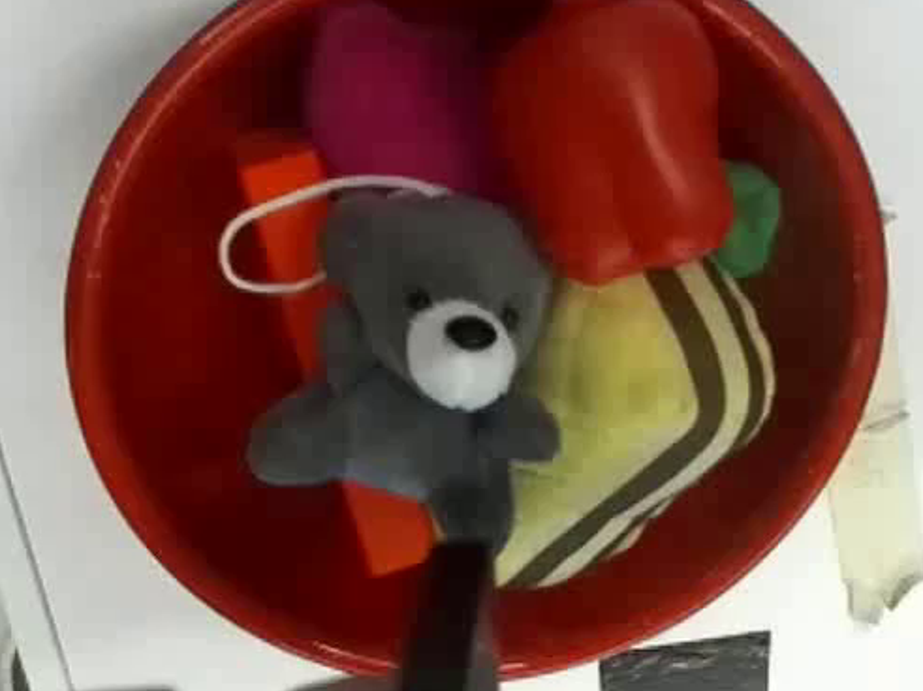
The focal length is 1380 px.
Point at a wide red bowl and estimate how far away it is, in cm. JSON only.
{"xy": [181, 355], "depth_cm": 27.7}
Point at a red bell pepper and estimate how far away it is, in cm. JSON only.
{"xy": [606, 79], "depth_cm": 23.1}
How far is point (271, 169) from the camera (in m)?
0.25
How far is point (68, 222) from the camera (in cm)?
29.0
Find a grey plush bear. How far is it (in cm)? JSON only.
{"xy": [414, 421], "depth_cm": 24.9}
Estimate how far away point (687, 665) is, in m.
0.37
